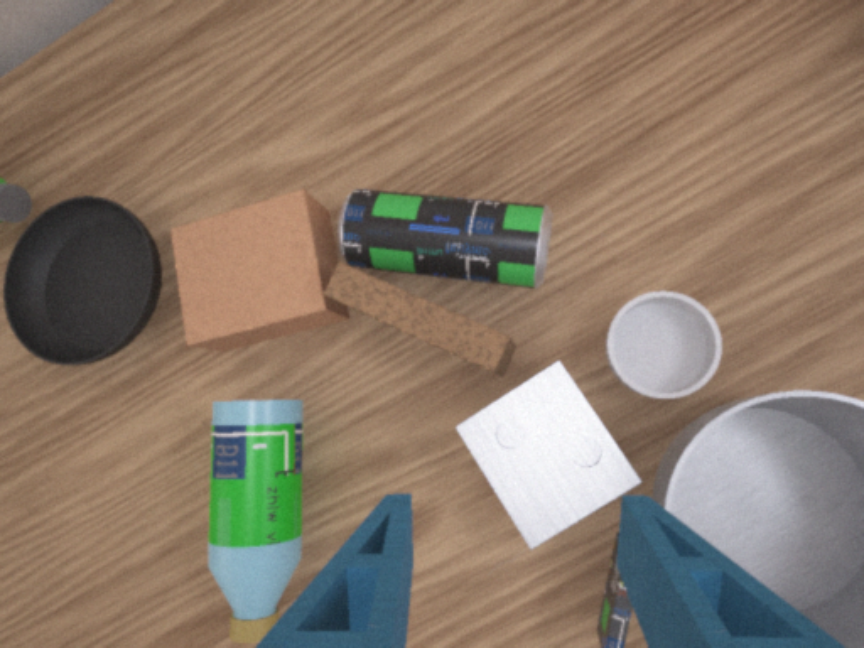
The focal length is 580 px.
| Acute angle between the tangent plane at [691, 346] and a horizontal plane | 0 degrees |
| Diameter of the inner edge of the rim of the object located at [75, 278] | 12.6 centimeters |
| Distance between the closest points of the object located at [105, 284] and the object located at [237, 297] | 3.1 centimeters |
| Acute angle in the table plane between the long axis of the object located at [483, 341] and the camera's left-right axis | 25 degrees |
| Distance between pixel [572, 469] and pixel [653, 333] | 10.5 centimeters |
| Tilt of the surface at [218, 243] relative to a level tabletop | 0 degrees |
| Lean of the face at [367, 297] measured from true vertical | 90 degrees |
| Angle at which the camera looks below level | 76 degrees |
